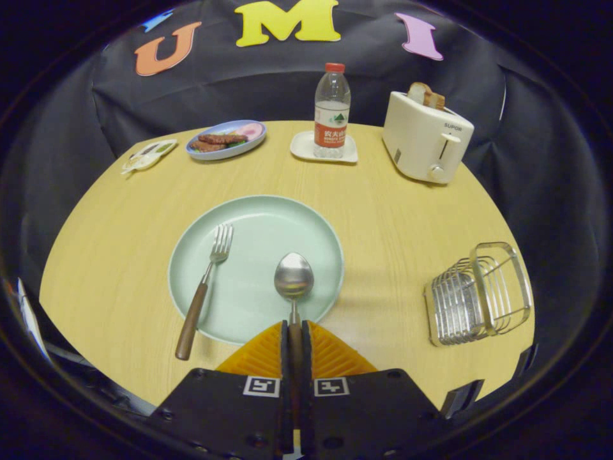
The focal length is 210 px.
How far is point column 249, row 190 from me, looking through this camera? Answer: 342 millimeters
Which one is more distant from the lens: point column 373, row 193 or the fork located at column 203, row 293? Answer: Point column 373, row 193
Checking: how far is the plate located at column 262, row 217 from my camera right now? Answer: 289 millimeters
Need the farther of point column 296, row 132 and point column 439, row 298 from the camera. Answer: Point column 296, row 132
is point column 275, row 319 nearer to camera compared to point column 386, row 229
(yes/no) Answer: Yes
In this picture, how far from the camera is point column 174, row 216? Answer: 304 millimeters
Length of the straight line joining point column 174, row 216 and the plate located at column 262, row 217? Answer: 168 millimeters
